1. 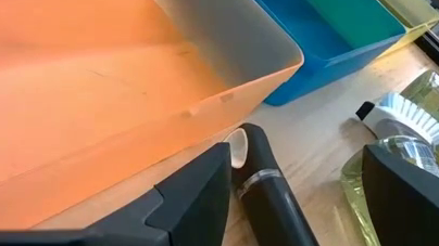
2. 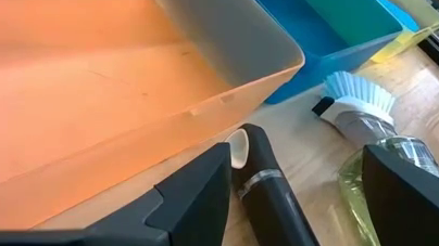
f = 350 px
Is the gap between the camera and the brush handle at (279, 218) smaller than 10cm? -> no
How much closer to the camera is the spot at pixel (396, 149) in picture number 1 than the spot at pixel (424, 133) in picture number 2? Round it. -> 17cm
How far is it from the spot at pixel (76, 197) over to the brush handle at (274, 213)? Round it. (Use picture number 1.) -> 10cm
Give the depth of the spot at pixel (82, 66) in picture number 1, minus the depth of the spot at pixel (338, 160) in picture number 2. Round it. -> -6cm
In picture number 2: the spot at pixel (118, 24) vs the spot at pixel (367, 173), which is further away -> the spot at pixel (118, 24)
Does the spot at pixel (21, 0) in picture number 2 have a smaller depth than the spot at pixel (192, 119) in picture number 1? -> no
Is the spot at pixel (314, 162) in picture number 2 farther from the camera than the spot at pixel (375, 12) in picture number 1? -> no
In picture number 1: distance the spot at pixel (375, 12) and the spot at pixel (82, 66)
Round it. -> 37cm
